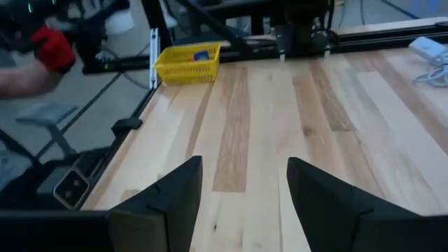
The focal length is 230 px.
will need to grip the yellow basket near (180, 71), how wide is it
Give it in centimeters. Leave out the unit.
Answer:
15.0
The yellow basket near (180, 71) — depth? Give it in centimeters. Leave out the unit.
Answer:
52.7
